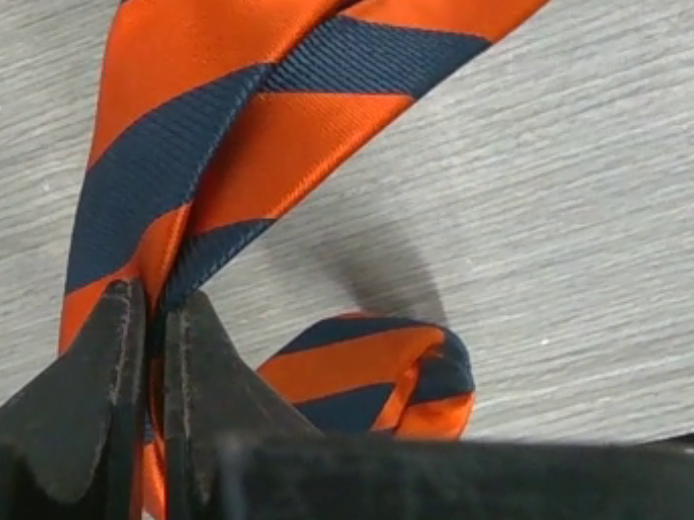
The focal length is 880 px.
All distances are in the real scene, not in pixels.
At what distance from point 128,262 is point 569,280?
0.645ft

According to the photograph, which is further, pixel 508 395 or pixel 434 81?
pixel 508 395

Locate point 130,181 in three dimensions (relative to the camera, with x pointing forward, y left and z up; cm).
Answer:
(13.7, 3.5, 1.3)

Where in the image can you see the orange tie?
(280,51)

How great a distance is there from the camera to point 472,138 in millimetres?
281

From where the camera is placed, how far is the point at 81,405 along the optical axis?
88 mm

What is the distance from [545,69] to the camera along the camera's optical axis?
27.5 cm

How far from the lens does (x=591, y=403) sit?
0.320 metres

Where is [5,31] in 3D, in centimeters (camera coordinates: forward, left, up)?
(25.6, 10.7, 7.2)

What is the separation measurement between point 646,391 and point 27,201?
0.708ft

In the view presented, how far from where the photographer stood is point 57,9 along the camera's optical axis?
0.255 m

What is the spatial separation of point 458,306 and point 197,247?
0.598ft

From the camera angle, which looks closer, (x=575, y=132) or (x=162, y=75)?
(x=162, y=75)

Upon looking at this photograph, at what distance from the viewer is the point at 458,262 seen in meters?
0.297

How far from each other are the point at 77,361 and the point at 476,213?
8.05 inches

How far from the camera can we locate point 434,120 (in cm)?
27.8

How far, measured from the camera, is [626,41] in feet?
0.897

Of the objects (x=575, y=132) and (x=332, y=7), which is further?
(x=575, y=132)
